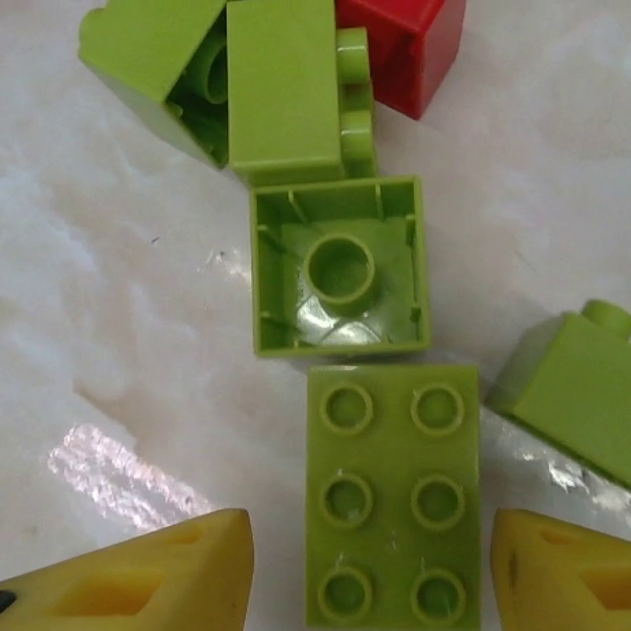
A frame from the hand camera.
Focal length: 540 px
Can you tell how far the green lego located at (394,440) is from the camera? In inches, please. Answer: Estimated at 3.8 in.
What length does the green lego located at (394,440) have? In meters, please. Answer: That's around 0.046 m.
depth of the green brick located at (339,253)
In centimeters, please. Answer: Around 10.2 cm.
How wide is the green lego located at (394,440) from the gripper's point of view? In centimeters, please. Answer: Just about 3.1 cm.
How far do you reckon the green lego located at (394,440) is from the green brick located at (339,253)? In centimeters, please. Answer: ~3.6 cm
